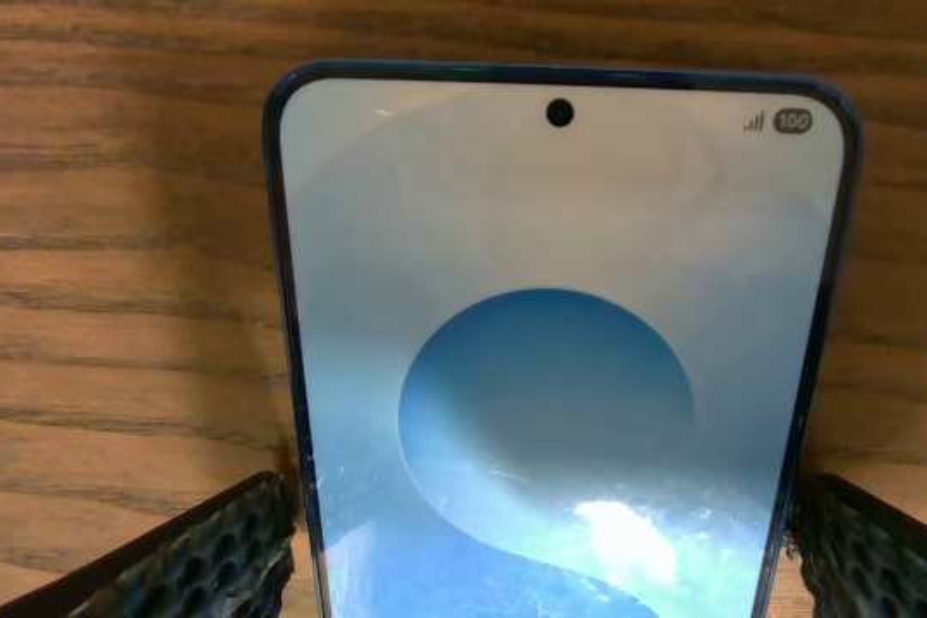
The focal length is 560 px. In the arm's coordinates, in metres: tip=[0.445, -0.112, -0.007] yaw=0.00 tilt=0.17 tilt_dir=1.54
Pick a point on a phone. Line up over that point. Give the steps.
Phone: at (560, 229)
Spot straight below the gripper: (534, 507)
Gap right in the picture ≈ 0.003 m
Gap up in the picture ≈ 0.049 m
Picture right, in the arm's axes = (cos(yaw), sin(yaw)) = (cos(0.00), sin(0.00)) = (1.000, 0.000)
Picture up, in the arm's axes = (-sin(yaw), cos(yaw)) = (0.000, 1.000)
Move = gap right × picture right + gap up × picture up = 0.003 × (1.000, 0.000) + 0.049 × (0.000, 1.000) = (0.003, 0.049) m
Goal = tip + move = (0.445, -0.112) + (0.003, 0.049) = (0.448, -0.063) m
Distance to move = √(0.003² + 0.049²) = 0.049 m
Lined up already (within 0.02 m)? 0.049 ≥ 0.02, so no
